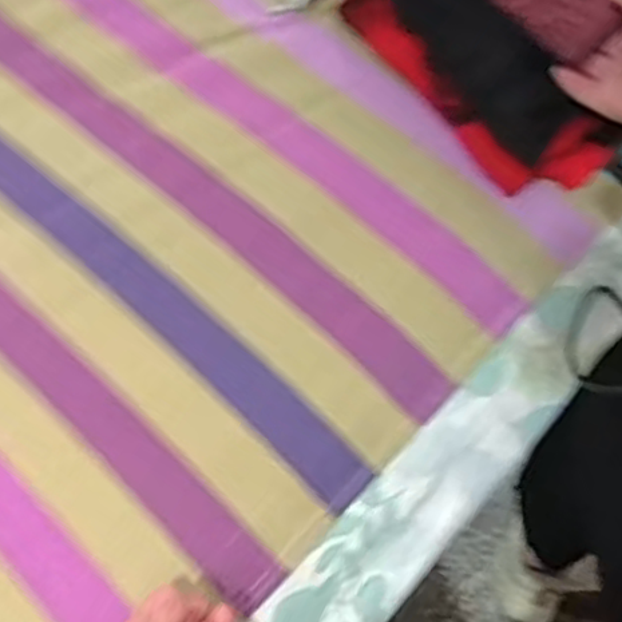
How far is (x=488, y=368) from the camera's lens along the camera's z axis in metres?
0.613

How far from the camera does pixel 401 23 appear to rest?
66.4 cm

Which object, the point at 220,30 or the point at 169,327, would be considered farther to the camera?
the point at 220,30

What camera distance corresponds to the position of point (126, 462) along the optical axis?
58.9 centimetres

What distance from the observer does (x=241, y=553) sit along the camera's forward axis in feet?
1.852

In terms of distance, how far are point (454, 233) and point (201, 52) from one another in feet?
0.914

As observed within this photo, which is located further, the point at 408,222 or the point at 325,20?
the point at 325,20

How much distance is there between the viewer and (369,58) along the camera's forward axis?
28.10 inches

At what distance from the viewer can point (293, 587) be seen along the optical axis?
56.8 centimetres

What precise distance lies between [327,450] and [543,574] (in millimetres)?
488

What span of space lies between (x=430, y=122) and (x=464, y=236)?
113 mm

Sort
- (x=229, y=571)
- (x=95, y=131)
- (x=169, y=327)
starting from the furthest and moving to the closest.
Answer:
(x=95, y=131), (x=169, y=327), (x=229, y=571)

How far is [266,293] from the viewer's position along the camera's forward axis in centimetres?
62.8

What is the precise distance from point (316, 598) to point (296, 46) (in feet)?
1.520

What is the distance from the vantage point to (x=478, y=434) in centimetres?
61.0

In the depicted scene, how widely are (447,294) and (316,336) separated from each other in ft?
0.353

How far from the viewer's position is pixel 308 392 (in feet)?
1.963

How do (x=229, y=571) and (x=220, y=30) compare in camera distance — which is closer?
(x=229, y=571)

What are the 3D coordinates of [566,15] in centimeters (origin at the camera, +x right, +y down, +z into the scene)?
(18.0, -20.8, 54.2)

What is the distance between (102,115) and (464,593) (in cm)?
74.9

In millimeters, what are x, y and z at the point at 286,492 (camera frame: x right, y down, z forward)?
(-17, 127, 575)

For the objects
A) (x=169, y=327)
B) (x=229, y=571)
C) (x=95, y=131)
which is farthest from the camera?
(x=95, y=131)

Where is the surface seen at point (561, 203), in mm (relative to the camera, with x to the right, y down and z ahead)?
(207, -89, 653)
